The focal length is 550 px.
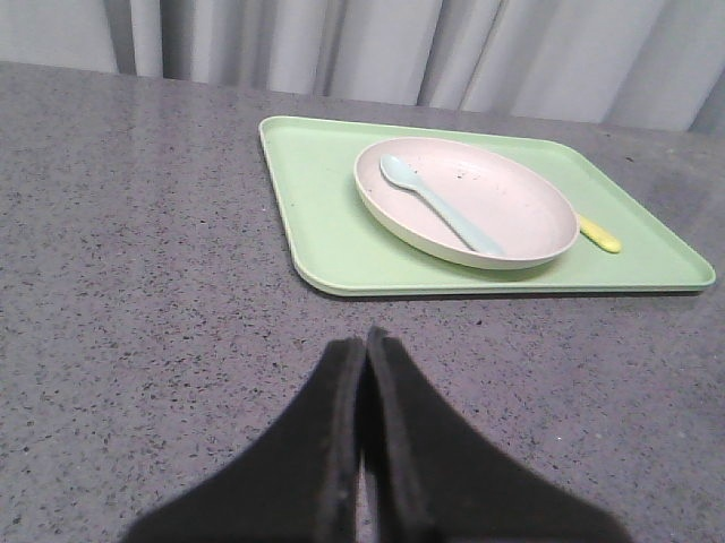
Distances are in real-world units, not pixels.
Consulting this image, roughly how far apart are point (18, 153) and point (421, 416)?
457 mm

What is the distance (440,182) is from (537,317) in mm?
179

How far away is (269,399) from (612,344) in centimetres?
25.0

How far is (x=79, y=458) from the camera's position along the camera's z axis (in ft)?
0.824

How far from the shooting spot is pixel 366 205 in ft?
1.454

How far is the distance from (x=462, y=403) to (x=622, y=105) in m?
0.654

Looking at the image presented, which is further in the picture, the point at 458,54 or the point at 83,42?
the point at 458,54

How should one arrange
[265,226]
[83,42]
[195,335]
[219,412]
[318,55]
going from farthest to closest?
[318,55], [83,42], [265,226], [195,335], [219,412]

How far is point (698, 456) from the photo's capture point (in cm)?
33.0

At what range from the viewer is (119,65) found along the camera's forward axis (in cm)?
59.6

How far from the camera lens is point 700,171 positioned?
0.731 meters

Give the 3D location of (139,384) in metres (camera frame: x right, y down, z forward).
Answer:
(-0.116, 0.071, 0.289)

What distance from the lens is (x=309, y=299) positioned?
0.369m

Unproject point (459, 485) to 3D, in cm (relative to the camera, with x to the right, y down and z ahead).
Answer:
(1.1, 2.8, 6.6)

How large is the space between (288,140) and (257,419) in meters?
0.328

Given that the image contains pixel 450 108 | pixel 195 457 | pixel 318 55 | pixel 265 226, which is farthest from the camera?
pixel 450 108

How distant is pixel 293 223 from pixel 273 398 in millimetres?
167

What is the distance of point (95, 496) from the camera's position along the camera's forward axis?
0.786 feet

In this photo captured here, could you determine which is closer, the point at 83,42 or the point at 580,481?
the point at 580,481

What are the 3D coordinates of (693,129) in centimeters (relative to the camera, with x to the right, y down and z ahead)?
(51.7, -18.3, 87.6)

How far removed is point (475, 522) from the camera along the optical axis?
58mm

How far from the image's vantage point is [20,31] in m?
0.545

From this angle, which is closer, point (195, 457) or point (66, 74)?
point (195, 457)
